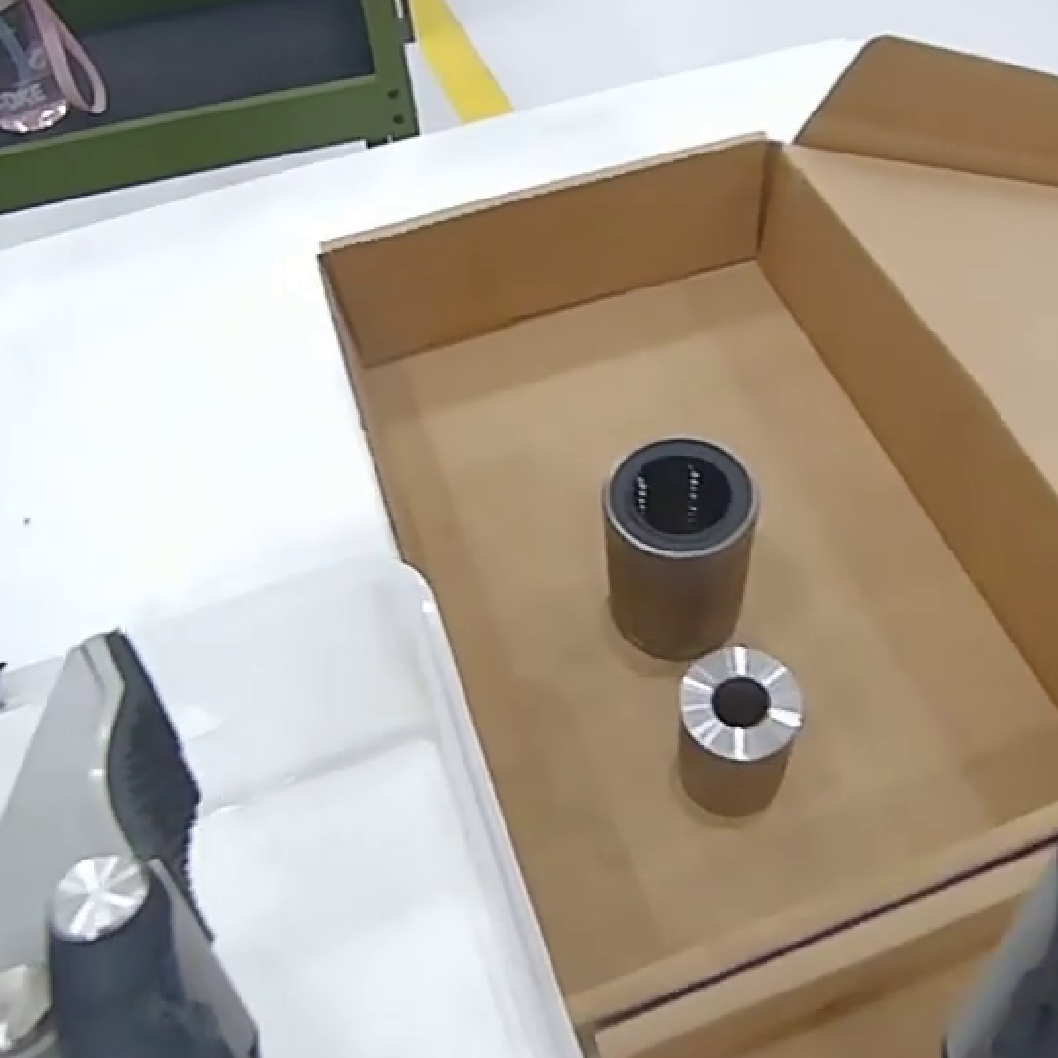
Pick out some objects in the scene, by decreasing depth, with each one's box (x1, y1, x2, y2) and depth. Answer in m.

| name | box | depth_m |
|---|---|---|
| silver metal cylinder | [602, 438, 759, 661] | 0.335 |
| silver metal cylinder | [679, 643, 804, 817] | 0.297 |

